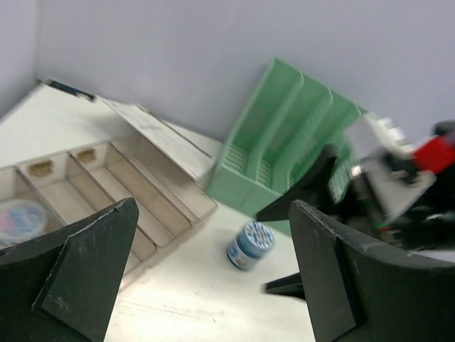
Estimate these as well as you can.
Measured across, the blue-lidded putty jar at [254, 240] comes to 6.0 centimeters.
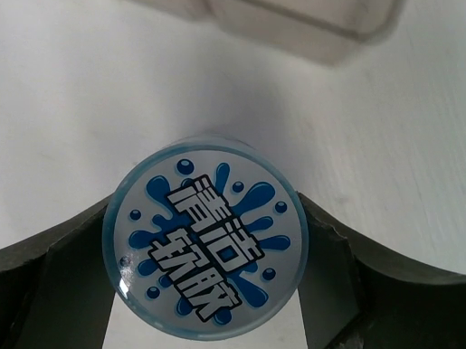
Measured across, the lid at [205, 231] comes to 6.0 centimeters.
